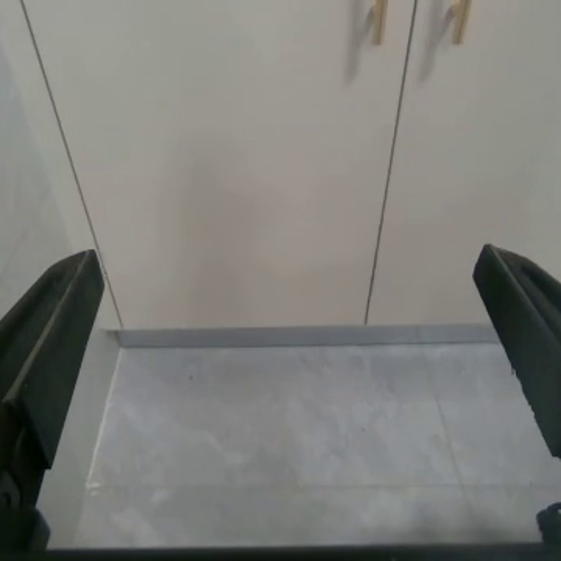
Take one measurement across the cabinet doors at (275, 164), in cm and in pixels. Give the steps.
Physical span: about 39.3 cm
Edges: (75, 164), (387, 164)
Span in the image = 387 - 75 = 312 px
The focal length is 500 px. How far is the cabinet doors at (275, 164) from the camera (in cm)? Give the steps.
Depth = focal length * physical span / span in the image = 500 * 39.3 / 312 = 63.0 cm
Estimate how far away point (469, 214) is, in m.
0.68
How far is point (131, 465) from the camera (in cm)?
79.3
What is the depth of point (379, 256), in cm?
73.5
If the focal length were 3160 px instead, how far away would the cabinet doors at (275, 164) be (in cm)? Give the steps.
Depth = focal length * physical span / span in the image = 3160 * 39.3 / 312 = 398.0 cm
